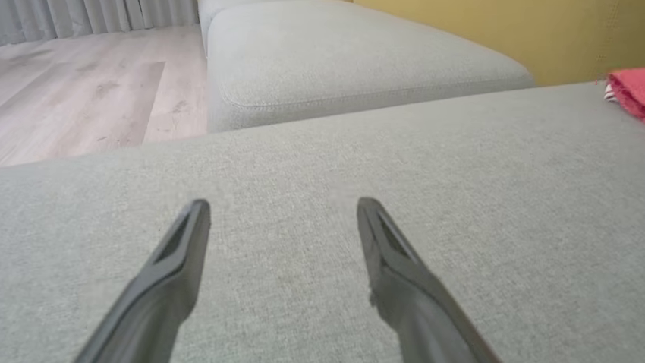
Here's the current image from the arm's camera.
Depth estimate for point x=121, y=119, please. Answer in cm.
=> It's 133.6 cm away.
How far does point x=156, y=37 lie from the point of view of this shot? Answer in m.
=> It's roughly 2.652 m from the lens.
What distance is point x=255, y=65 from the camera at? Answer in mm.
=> I'd estimate 629 mm.
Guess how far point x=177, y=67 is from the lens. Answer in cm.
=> It's roughly 193.2 cm from the lens.
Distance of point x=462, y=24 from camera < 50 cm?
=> no
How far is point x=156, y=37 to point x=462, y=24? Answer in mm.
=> I'd say 2454 mm.
